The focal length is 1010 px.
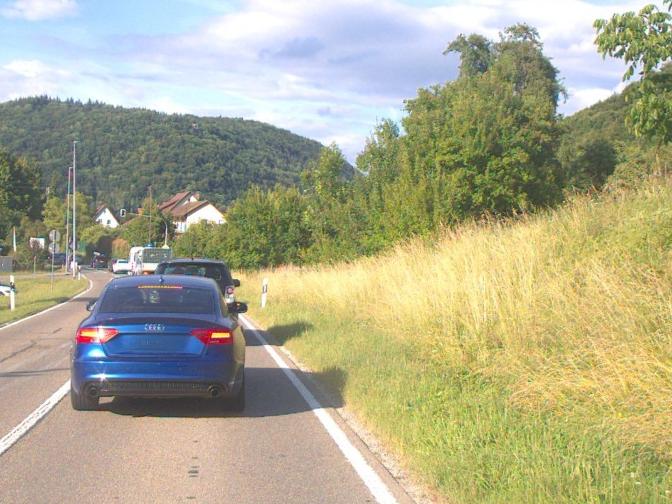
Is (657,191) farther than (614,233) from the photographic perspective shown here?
Yes

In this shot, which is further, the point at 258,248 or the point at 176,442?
the point at 258,248

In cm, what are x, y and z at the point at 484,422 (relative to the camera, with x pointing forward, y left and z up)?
(856, -124, -136)

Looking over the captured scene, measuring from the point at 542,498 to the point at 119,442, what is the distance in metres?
4.07

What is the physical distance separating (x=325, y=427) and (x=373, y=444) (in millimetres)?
846

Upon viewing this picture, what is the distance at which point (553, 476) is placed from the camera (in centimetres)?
648

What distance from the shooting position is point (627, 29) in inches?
544

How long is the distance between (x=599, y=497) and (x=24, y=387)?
8.33 meters

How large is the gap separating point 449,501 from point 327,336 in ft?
38.5

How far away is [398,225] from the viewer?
108ft

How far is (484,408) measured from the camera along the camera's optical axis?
30.1 ft

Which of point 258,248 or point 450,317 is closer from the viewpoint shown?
point 450,317

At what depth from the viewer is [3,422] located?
9516 mm

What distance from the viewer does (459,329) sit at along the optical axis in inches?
624

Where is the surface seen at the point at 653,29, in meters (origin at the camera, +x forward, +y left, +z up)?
(14.48, -4.39, 2.94)

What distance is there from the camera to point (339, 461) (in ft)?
26.3

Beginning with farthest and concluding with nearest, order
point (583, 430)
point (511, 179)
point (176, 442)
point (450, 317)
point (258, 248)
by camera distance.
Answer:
1. point (258, 248)
2. point (511, 179)
3. point (450, 317)
4. point (176, 442)
5. point (583, 430)

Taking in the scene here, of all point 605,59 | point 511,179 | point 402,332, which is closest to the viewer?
point 605,59

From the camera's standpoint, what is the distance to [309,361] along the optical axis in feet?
52.5

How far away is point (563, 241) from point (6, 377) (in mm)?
11565

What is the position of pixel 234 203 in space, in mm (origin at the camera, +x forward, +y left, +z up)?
(73581, 7429, 3403)

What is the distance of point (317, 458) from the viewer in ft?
26.9

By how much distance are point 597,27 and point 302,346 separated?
23.7 feet
